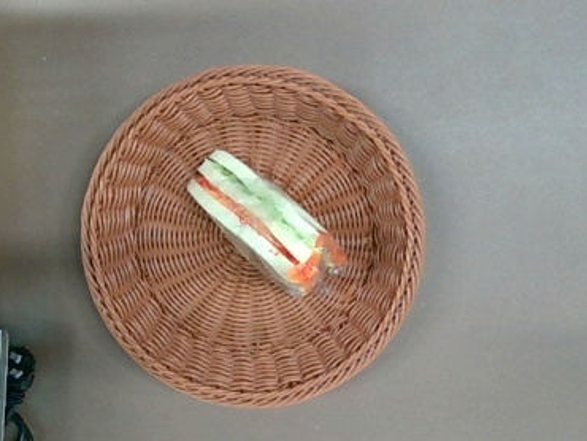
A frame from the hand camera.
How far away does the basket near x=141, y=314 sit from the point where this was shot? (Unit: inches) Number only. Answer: 21.6
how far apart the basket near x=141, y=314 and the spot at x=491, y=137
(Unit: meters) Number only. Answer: 0.352
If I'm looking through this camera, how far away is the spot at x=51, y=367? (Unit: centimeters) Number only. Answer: 58.4
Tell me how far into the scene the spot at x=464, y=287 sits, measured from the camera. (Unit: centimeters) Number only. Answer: 58.5
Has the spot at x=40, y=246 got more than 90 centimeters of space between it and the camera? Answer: no
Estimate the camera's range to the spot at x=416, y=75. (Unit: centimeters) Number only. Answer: 56.6
